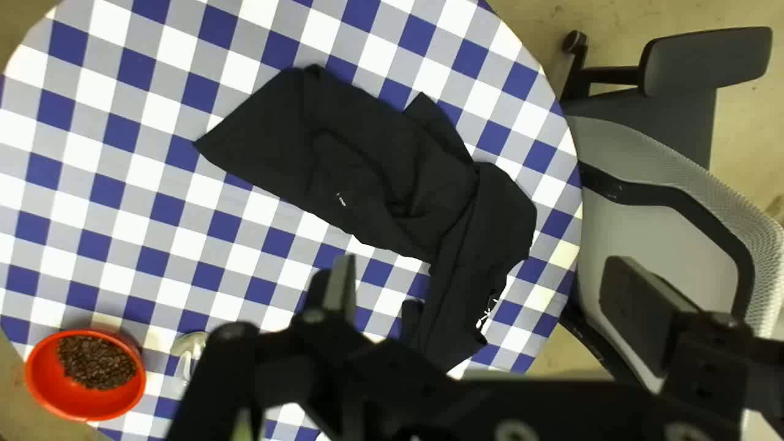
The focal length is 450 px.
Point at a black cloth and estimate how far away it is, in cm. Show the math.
Pixel: (371, 164)
Edge pixels: (268, 82), (497, 296)
Apparent span = √((497 − 268)² + (296 − 82)²) = 313 px
True span ≈ 47.8 cm
Depth = focal length × true span / apparent span = 450 × 47.8 / 313 = 68.7 cm
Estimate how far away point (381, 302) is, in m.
0.731
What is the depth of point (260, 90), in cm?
58.9
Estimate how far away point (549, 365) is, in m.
1.834
